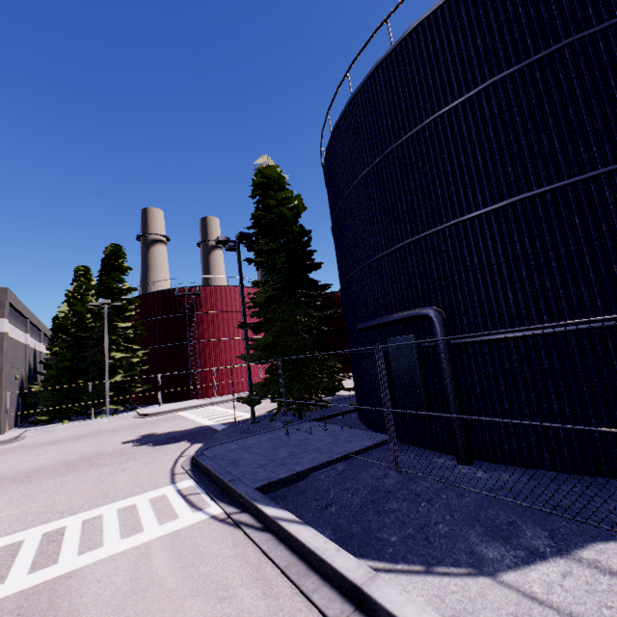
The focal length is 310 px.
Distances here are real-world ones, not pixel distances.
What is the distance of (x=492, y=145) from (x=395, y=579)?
9.14 m

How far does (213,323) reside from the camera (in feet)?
112

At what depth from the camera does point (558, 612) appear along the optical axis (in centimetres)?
369

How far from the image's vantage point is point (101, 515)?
7449mm

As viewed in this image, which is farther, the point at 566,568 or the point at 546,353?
the point at 546,353

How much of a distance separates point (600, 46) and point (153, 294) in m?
36.6

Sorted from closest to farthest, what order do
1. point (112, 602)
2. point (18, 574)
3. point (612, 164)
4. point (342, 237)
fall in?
point (112, 602), point (18, 574), point (612, 164), point (342, 237)

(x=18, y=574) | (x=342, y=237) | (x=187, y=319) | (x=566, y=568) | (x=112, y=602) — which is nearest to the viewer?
(x=566, y=568)

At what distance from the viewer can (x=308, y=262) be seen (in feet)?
54.9

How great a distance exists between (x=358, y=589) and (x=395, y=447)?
13.2 feet

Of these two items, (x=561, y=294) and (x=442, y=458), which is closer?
(x=561, y=294)

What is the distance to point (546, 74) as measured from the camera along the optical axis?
7.00 meters

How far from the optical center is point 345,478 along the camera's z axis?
7.61 metres

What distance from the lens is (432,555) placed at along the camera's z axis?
493cm

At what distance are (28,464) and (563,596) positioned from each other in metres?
18.5

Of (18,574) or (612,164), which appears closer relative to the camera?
(18,574)

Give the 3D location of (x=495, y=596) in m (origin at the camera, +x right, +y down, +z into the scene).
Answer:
(2.44, 3.76, 4.03)

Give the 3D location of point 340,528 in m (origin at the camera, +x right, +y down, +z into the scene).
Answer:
(0.62, 4.23, 5.92)

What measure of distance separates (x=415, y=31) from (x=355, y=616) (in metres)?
13.2

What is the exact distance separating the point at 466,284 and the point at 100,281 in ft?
110

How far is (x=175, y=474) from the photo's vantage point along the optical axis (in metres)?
9.74

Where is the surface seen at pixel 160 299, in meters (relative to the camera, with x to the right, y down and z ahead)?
(-16.35, -1.01, 34.09)

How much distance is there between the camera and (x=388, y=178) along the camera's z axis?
9.86 metres
